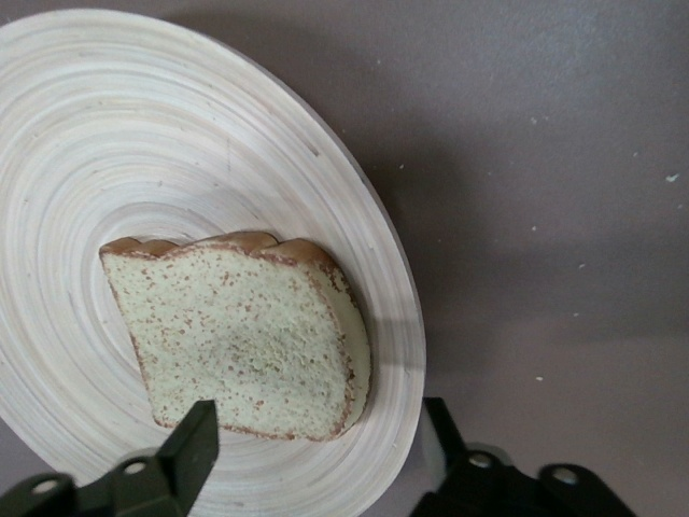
> distance from camera to the plate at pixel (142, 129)? Tell me briefly.
Around 19.6 cm.
> Is the plate found on the right side of the jaws from the camera's view?
No.
> From the wrist camera's point of view, how high or low is the plate relative to the gripper's aim? Tell me briefly.
Estimate: 11.7 cm up.
